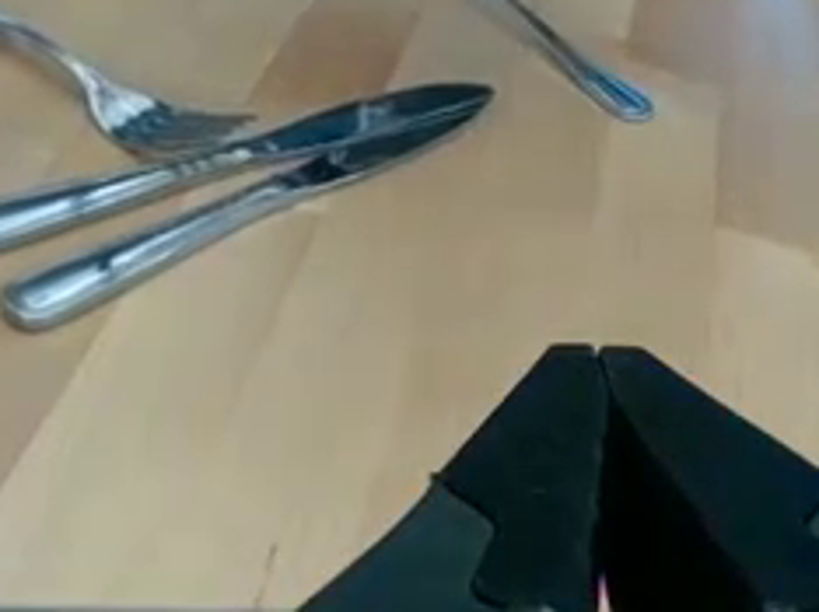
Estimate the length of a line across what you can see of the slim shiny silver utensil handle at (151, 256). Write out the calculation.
Actual span ≈ 10.7 cm
Edge pixels: (5, 316), (300, 196)
Span in the image = sqrt((300 - 5)^2 + (316 - 196)^2) = 318 px
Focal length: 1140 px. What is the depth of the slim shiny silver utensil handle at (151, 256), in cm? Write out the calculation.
Depth = focal length * actual span / span in the image = 1140 * 10.7 / 318 = 38.4 cm
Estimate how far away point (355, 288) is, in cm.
37.9
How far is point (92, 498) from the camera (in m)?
0.302
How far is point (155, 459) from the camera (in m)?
0.314
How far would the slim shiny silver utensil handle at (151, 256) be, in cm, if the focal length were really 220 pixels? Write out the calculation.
Depth = focal length * actual span / span in the image = 220 * 10.7 / 318 = 7.4 cm
